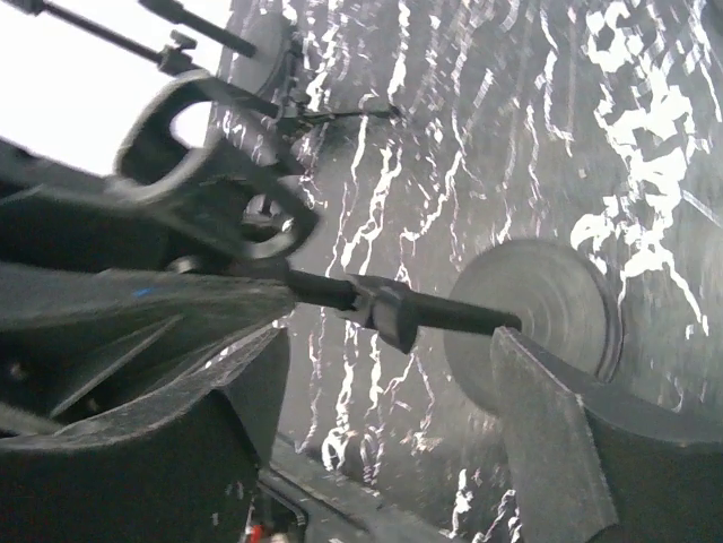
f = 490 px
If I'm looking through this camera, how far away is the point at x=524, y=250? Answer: Approximately 11.9 in.
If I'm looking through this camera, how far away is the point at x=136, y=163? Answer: Approximately 5.2 in.
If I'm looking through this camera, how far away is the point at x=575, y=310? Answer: Approximately 10.9 in.
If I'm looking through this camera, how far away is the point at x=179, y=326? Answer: Approximately 6.2 in.
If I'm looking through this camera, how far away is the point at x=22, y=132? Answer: Approximately 24.5 in.
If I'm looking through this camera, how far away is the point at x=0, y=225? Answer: Approximately 5.9 in.
